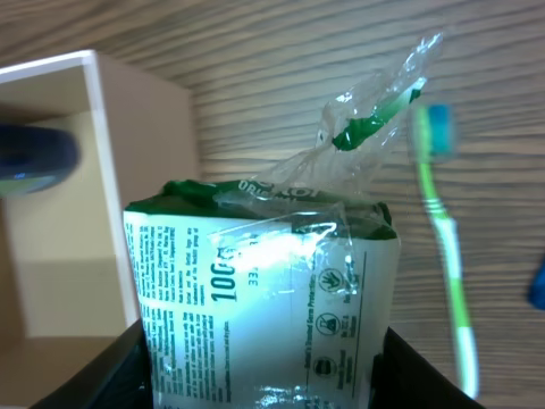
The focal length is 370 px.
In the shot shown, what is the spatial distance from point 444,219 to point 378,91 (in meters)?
0.09

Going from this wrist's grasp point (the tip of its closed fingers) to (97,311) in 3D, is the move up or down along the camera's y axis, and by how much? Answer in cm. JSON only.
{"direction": "down", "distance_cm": 5.3}

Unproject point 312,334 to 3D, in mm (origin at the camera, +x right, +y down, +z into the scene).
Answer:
(7, 24, 68)

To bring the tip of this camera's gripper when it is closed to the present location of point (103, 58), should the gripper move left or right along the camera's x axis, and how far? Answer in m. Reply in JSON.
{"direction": "left", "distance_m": 0.073}

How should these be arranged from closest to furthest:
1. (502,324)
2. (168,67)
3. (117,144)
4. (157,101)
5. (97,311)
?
(117,144), (157,101), (502,324), (168,67), (97,311)

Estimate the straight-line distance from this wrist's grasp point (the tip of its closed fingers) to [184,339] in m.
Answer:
0.03

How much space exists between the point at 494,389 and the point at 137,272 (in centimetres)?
26.1

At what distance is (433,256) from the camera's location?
0.781ft

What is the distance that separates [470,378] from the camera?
0.24 metres

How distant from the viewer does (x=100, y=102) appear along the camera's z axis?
0.16m

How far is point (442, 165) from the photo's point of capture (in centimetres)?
23.1

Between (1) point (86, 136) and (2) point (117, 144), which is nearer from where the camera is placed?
(2) point (117, 144)

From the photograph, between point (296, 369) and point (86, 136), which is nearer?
point (296, 369)

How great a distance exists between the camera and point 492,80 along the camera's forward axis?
220 mm

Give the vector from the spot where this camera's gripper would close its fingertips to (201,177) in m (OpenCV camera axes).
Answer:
(-0.047, -0.054, 0.169)

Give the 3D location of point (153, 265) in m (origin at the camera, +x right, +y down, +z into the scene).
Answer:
(-0.023, 0.012, 0.069)

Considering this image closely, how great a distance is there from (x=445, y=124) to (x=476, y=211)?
0.189 feet

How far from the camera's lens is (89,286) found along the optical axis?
0.963ft

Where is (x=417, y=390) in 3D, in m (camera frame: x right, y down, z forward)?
(0.024, 0.031, 0.062)

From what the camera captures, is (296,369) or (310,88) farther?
(310,88)

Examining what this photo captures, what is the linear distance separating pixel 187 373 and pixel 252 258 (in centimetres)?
2.8

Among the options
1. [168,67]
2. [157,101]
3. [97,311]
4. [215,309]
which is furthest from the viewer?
[97,311]

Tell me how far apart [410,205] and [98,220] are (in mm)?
230

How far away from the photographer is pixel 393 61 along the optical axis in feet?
0.75

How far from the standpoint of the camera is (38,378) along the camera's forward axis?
24.3 centimetres

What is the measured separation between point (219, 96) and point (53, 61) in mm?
109

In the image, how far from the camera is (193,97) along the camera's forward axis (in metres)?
0.26
